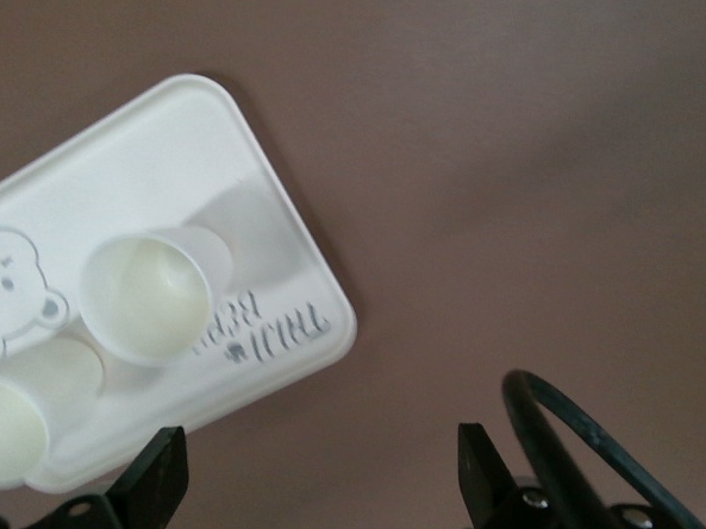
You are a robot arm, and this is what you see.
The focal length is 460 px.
Which is the more faraway one, the spot at pixel <686, 422> or the spot at pixel <500, 20>? -> The spot at pixel <686, 422> is the farther one.
Would the spot at pixel <73, 195> be more than 0.2 meters from the camera in this shot? (Y/N) -> Y
Guess how far the spot at pixel <167, 260> is from the lens. -> The camera is 0.311 meters from the spot at pixel <167, 260>.
Depth estimate for the spot at pixel <364, 12>, please. -> The depth is 0.289 meters.
In this picture, how far from the camera is the spot at pixel <431, 190>? -> Looks like 0.317 meters.
